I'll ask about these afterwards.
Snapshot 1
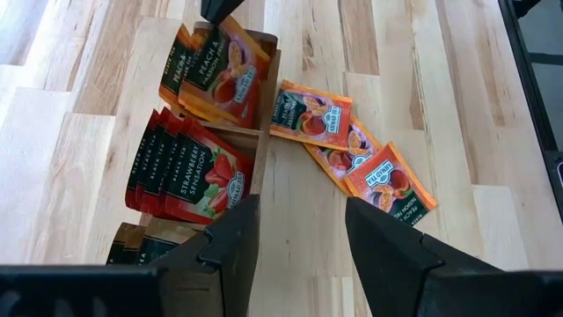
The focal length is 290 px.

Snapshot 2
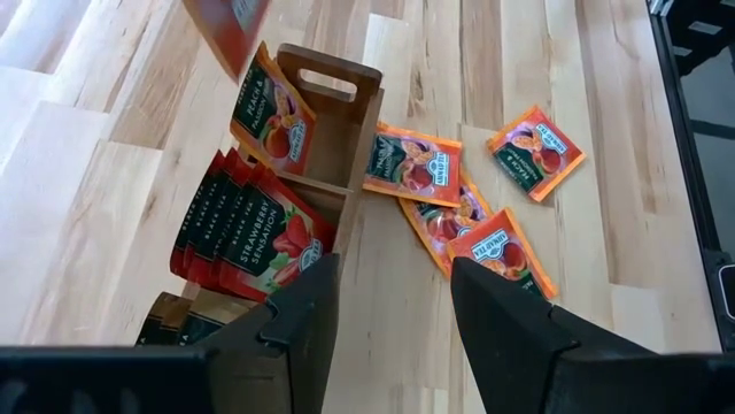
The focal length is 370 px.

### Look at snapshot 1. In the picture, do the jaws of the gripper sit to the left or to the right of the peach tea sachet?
left

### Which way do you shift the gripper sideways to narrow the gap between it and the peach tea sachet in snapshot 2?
right

